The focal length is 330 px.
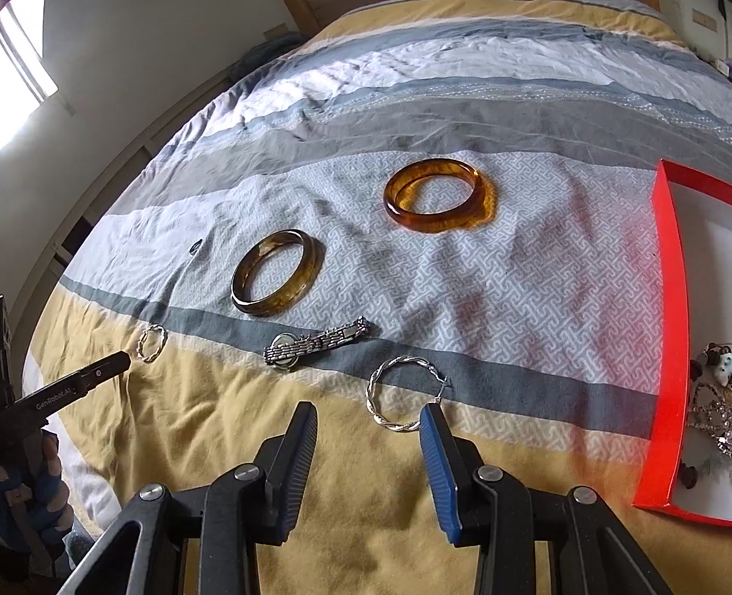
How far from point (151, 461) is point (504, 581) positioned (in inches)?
9.42

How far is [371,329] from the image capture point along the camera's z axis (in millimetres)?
183

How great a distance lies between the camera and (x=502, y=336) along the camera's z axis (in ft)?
0.512

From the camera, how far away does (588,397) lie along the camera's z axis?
0.402 feet

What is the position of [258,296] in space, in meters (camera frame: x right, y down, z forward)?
(-0.081, -0.002, 0.236)

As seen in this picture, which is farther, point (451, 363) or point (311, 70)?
point (311, 70)

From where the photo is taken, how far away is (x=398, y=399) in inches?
6.16

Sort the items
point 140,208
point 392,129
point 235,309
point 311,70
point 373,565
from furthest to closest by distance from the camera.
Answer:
point 311,70, point 140,208, point 392,129, point 235,309, point 373,565

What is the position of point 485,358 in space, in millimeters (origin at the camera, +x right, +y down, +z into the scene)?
(60, 30, 153)

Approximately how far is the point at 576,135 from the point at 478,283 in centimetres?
20.0

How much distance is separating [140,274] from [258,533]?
1.366 ft

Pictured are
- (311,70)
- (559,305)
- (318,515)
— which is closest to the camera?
(318,515)

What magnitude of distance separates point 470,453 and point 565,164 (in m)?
0.233

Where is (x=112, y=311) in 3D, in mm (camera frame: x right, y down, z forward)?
(-333, 9, 331)

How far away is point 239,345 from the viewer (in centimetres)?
21.8

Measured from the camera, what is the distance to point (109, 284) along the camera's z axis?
38.1cm

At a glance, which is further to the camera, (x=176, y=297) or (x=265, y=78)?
(x=265, y=78)

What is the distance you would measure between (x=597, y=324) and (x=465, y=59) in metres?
0.546

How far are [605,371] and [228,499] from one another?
0.165m

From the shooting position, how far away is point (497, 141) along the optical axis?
0.814 ft

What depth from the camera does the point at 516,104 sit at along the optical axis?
0.292m

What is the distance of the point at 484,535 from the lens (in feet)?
0.181
